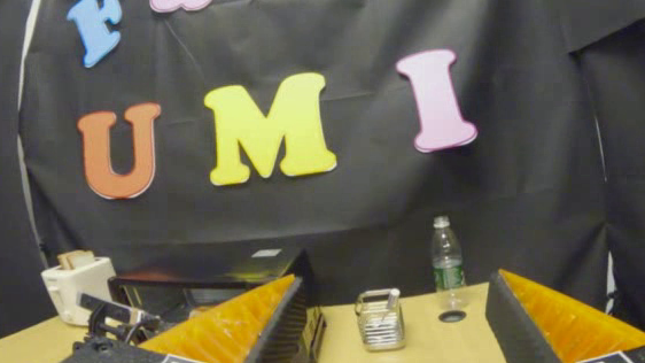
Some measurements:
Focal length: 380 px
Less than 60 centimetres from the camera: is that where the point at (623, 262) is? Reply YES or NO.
NO
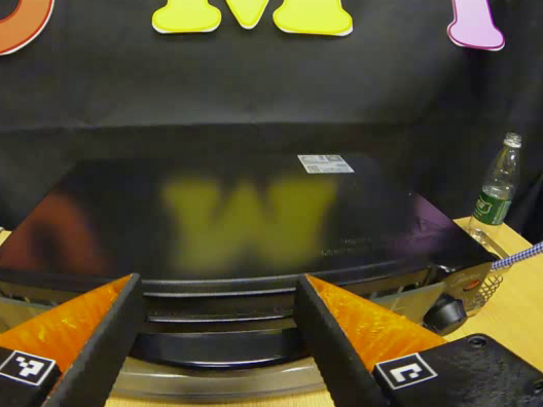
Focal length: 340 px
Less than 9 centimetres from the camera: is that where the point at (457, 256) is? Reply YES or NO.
NO
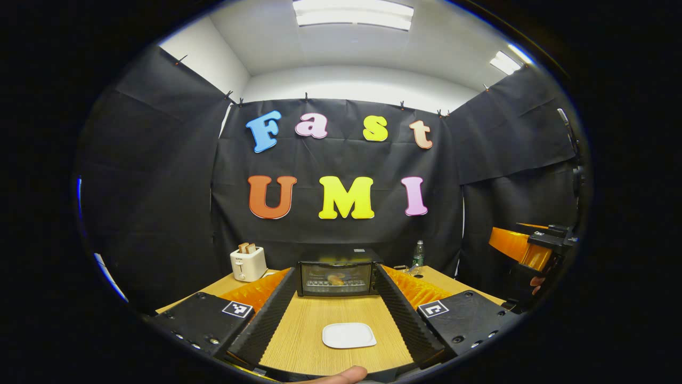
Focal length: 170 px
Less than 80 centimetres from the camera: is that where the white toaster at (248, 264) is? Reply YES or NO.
YES
